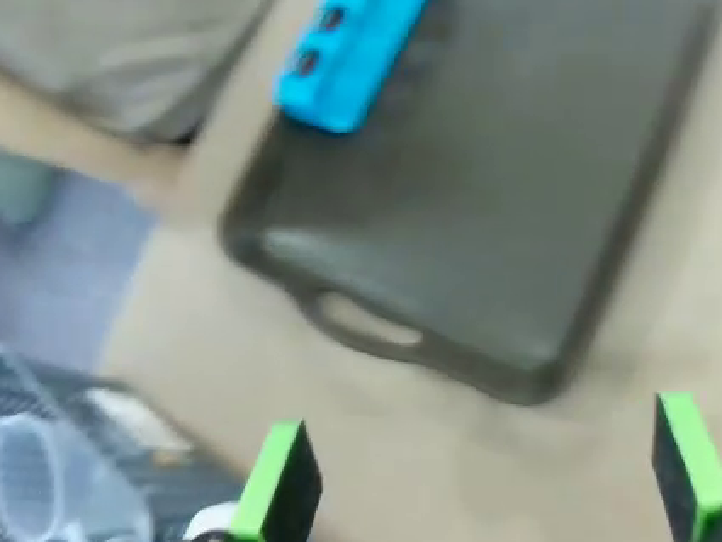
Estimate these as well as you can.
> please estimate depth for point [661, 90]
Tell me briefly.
Estimated at 14.3 inches.
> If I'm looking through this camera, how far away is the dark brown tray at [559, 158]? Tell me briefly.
I'd say 15.3 inches.
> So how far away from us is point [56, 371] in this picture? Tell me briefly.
Close to 17.4 inches.
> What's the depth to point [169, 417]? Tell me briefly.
19.4 inches, roughly.
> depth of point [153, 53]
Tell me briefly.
Close to 21.6 inches.
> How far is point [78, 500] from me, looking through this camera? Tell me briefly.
Somewhere near 15.2 inches.
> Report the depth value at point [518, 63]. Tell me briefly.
Close to 16.3 inches.
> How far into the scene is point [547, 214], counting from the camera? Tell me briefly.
That's 15.1 inches.
